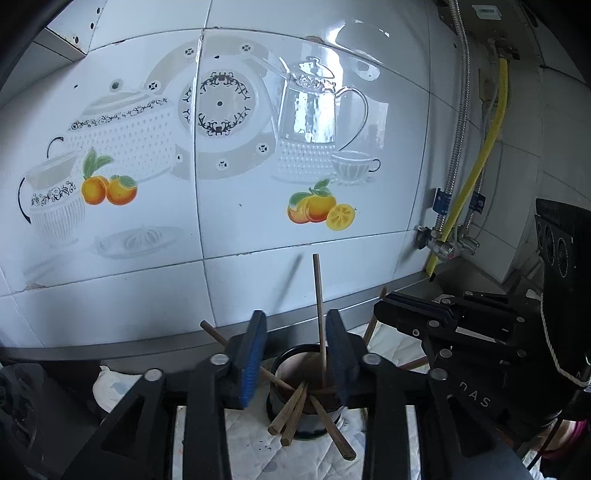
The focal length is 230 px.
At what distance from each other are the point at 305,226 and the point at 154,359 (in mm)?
268

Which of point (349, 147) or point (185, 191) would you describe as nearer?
point (185, 191)

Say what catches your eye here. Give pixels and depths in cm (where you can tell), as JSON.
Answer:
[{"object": "yellow gas hose", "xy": [488, 147]}, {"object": "dark round cup", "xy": [295, 360], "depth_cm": 28.5}, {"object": "white cloth", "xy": [255, 439], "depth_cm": 24.2}]

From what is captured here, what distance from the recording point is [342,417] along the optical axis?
285mm

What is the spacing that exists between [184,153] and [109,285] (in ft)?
0.565

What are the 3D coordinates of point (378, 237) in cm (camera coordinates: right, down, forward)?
(13.2, -3.0, 34.5)

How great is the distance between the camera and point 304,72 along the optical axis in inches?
7.08

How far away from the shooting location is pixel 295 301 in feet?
1.098

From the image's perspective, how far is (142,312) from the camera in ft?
0.764

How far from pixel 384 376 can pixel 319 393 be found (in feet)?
0.717

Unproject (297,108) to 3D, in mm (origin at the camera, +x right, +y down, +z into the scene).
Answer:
(2, -153, 200)

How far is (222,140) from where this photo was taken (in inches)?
7.39

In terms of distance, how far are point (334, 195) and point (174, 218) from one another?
0.614 ft

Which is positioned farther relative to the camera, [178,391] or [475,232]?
[475,232]

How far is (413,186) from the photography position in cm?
32.6

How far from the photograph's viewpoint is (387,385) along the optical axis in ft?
0.206

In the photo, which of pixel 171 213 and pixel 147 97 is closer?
pixel 147 97

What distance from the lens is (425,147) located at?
29.6cm
